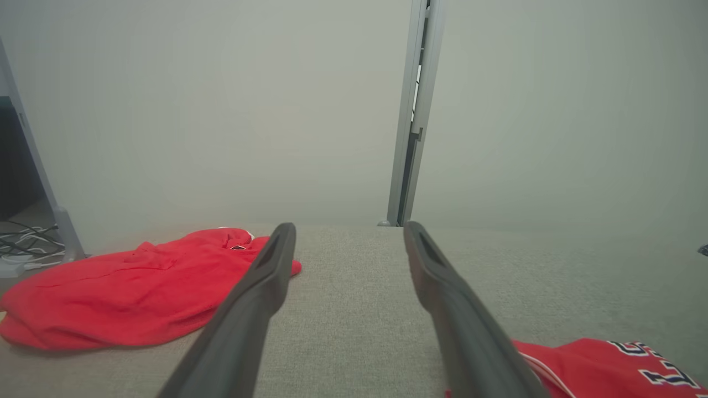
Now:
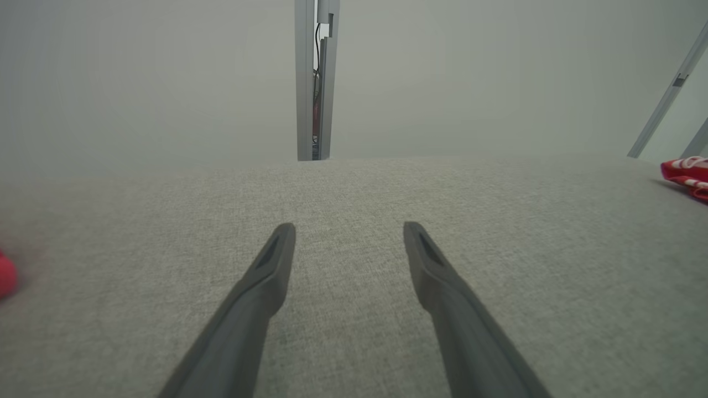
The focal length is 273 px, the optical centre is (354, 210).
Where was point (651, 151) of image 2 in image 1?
out of view
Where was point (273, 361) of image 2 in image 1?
[394, 307]
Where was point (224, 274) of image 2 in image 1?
[372, 278]
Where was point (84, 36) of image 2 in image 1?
[276, 141]
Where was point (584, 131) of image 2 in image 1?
[652, 214]
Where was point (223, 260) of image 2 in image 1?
[370, 273]
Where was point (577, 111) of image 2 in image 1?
[641, 197]
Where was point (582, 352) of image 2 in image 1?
[519, 331]
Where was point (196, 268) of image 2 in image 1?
[360, 274]
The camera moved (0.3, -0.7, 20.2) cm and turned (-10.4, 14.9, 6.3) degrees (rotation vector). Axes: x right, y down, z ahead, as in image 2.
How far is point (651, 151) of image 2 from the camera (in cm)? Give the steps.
Match in image 1: out of view, so can't triangulate
Estimated depth ≈ 87.1 cm
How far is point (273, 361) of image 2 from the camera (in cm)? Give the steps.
Match in image 1: (394, 307)
Lens distortion: small
With the camera's turn undone = (394, 307) rotated by (10.4, -14.9, -6.3) degrees = (330, 253)
Shift in y = 253 - 361 = -108 px
Pixels from centre = 253 - 210 = 43 px
Depth = (focal length · move down - pixels from centre · move ahead) / shift = (273 · (-0.7) - 43 · 20.2) / (-108) = (-191.1 - 868.6) / (-108) = -1059.7 / (-108) = 9.8 cm
